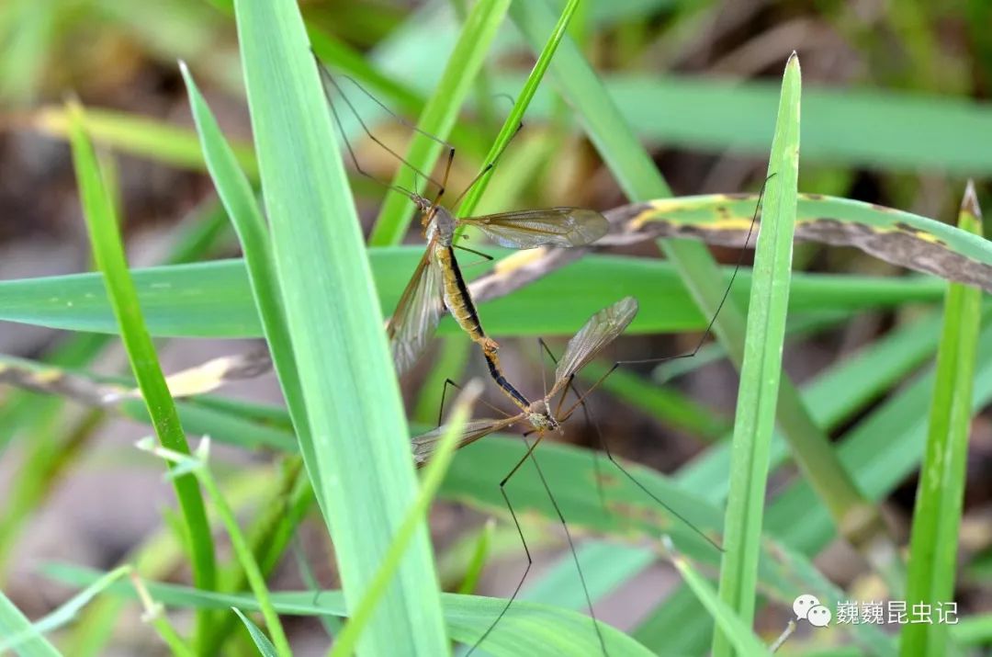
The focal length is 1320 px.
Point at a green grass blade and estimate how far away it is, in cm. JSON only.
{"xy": [140, 346], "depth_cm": 12.3}
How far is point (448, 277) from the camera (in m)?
0.144
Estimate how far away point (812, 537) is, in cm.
18.0
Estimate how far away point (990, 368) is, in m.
0.178
